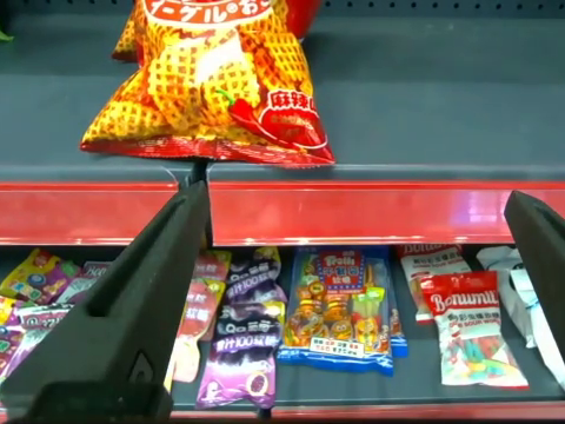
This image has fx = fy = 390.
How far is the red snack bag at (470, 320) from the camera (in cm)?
57.1
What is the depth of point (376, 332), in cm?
55.3
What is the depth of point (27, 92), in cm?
31.3
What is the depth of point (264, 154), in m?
0.233
